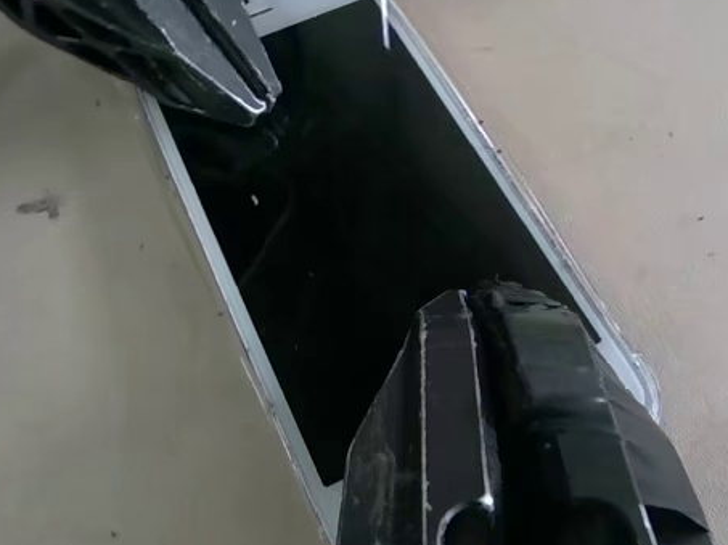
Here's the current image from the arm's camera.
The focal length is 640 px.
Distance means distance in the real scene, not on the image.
Going straight from the spot at pixel <175, 327> to the spot at pixel <44, 259> covers 29 mm.
The camera is separated from the spot at pixel <556, 135> by 122 mm.
By my estimate, the spot at pixel <175, 327> is 112 mm from the camera.
